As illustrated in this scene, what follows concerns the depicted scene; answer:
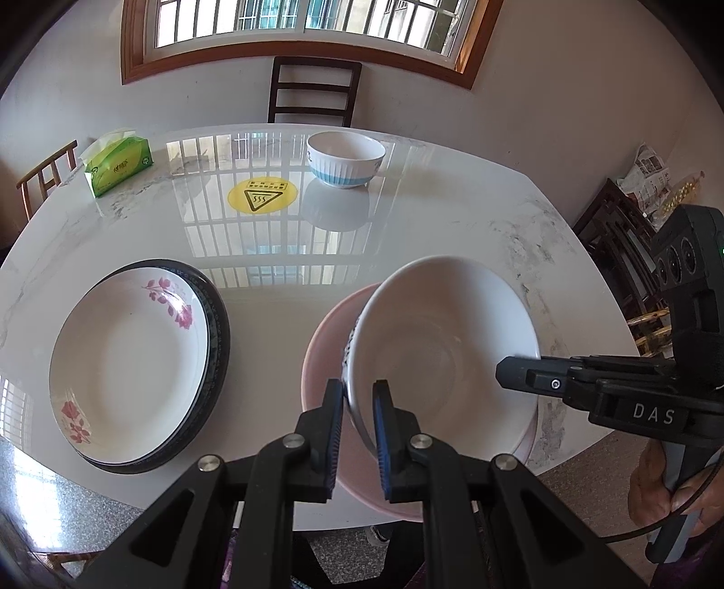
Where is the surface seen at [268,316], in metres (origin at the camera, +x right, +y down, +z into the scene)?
(-0.080, 0.004, 0.243)

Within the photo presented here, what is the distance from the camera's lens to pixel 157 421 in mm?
156

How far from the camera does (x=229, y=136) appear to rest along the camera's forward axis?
45.2 cm

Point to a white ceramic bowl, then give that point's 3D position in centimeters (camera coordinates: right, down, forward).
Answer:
(444, 335), at (5.6, 1.5, 17.2)

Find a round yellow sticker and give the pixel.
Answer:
(263,196)

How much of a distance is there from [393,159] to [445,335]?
1.435ft

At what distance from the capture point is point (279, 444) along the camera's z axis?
7.5cm

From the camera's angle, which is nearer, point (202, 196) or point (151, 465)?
point (151, 465)

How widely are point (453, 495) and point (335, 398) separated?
0.194ft

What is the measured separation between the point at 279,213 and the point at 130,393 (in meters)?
0.265

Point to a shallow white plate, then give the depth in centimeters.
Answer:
(127,363), 17.4 centimeters

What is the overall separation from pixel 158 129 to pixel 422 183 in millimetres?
1191

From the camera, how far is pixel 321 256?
0.970ft

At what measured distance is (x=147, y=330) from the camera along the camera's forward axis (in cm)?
19.2

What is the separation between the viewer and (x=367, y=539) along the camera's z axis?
0.651 metres

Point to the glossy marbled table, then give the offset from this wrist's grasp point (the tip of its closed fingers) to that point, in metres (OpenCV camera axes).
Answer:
(453, 218), offset (0.149, -0.180, 0.264)

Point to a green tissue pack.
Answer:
(120, 166)

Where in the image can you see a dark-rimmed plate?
(220, 345)

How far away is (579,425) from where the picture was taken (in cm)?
23.3

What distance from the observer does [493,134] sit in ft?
3.521

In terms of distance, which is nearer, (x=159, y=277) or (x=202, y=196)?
(x=159, y=277)

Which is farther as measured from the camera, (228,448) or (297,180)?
(297,180)

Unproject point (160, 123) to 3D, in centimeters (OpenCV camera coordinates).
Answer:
(-85.2, -81.8, 76.0)
